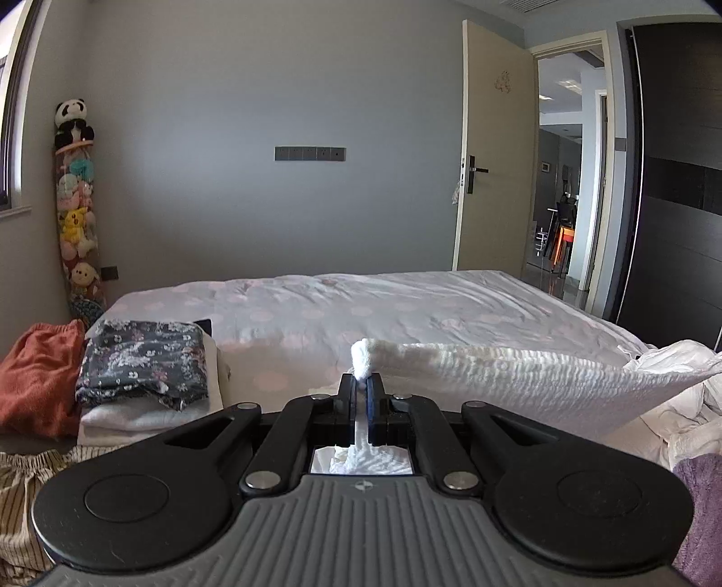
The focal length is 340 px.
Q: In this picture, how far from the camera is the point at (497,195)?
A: Approx. 7.0 feet
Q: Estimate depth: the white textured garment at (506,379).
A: Approx. 0.5 feet
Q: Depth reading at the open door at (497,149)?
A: Approx. 6.6 feet
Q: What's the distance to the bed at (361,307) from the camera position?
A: Approx. 3.5 feet
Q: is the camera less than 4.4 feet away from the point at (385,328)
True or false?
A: True
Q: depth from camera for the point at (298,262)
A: Approx. 6.6 feet
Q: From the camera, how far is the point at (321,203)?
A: Approx. 6.4 feet
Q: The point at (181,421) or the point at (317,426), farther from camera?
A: The point at (181,421)
